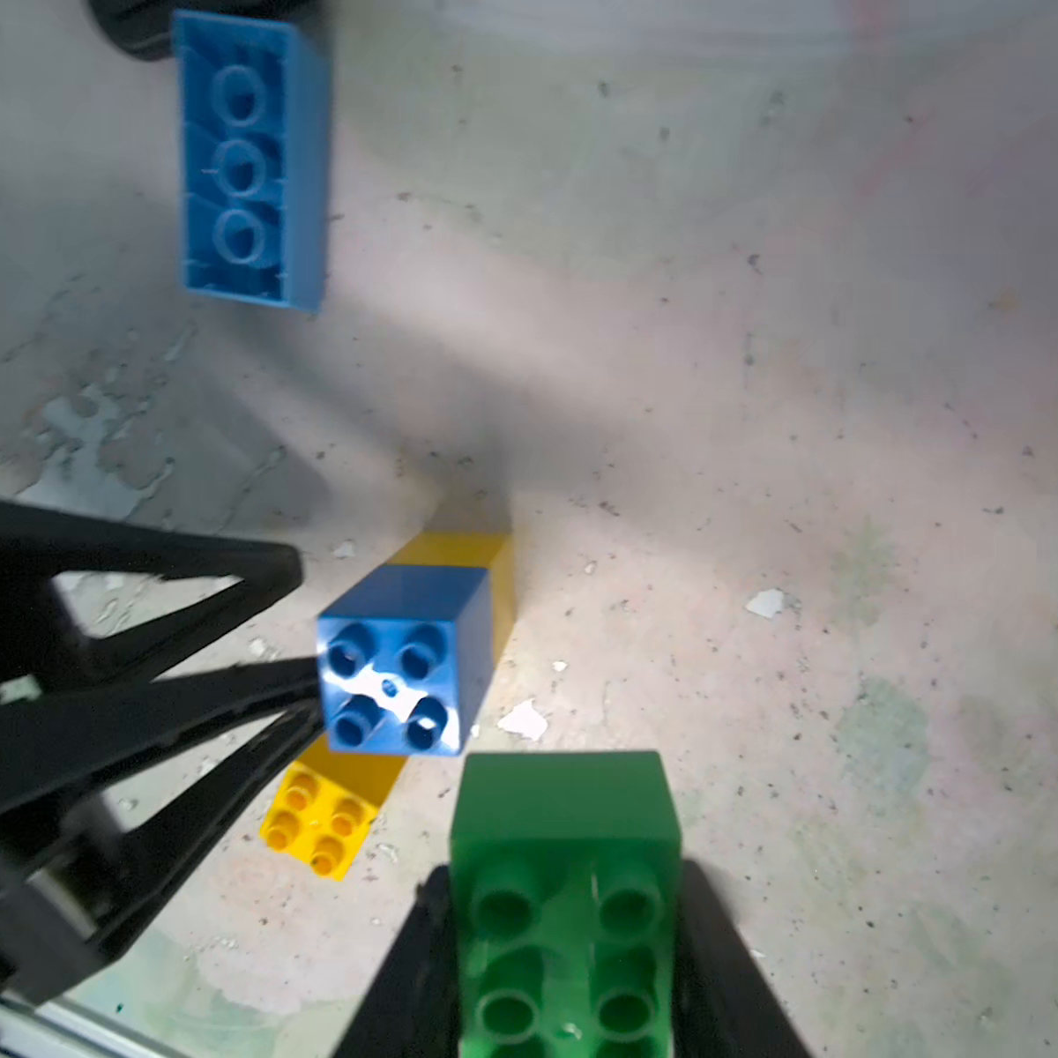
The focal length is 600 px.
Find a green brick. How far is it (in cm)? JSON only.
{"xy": [562, 839], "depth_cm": 7.6}
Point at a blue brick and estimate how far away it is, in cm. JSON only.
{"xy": [251, 71], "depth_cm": 16.0}
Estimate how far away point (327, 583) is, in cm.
21.9
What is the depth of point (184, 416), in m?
0.210
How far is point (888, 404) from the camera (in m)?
0.187
